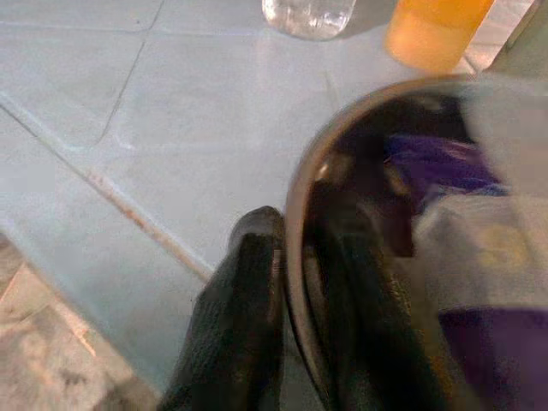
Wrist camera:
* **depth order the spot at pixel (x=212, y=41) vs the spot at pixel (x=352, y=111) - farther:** the spot at pixel (x=212, y=41)
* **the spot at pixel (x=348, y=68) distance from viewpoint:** 21.0 cm
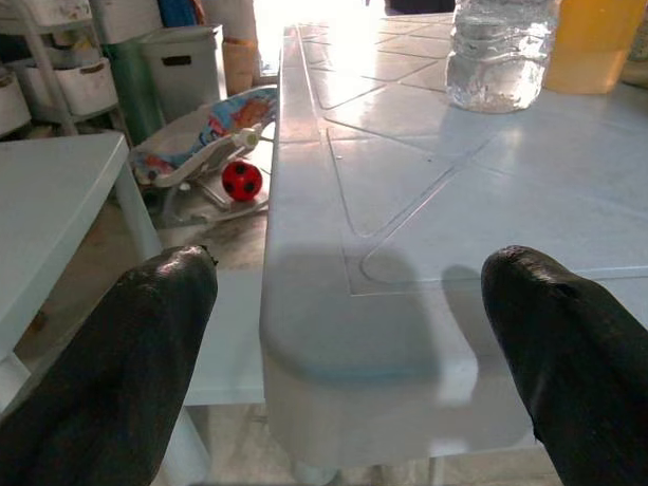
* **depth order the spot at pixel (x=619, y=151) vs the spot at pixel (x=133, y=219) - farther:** the spot at pixel (x=133, y=219)
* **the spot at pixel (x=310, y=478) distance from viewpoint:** 74.3 cm
